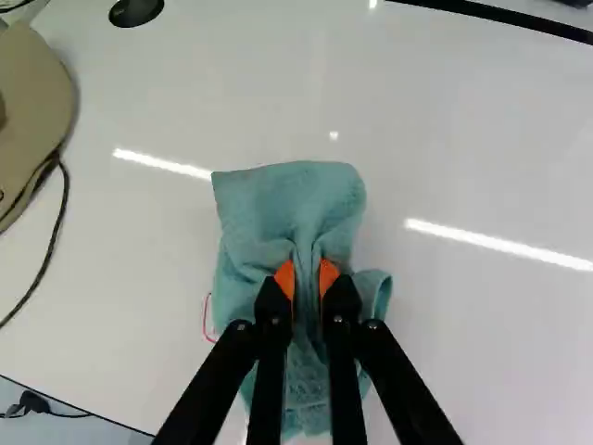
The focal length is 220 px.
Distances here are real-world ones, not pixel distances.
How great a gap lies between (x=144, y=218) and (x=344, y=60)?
319 millimetres

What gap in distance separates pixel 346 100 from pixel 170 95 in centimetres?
22.8

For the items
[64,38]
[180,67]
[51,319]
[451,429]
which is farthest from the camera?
[64,38]

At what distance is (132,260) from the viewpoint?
0.736 ft

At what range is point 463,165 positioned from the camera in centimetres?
25.1

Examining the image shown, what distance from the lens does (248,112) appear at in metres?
0.27

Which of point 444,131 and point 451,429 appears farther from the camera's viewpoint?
point 444,131

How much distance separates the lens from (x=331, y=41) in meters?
0.31

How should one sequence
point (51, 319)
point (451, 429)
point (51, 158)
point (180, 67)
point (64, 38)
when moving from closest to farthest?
point (451, 429), point (51, 319), point (51, 158), point (180, 67), point (64, 38)

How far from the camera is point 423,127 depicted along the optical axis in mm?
265

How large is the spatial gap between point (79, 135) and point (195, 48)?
7.56 inches

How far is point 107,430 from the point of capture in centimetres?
18.5

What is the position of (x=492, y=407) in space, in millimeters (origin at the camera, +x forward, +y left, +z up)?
(181, -161, -151)

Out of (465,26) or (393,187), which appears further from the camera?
(465,26)

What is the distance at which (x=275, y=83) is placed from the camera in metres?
0.29

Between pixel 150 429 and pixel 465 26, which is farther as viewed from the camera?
pixel 465 26

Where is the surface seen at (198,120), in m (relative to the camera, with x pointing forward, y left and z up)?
(0.272, 0.130, 0.137)

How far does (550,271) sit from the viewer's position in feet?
0.71

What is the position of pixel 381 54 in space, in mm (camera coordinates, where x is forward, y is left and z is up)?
(299, -106, 242)

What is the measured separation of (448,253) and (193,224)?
0.27m

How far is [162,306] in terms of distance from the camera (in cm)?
21.2

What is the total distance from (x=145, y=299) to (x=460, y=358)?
0.976 feet

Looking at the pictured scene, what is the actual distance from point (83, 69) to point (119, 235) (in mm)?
272
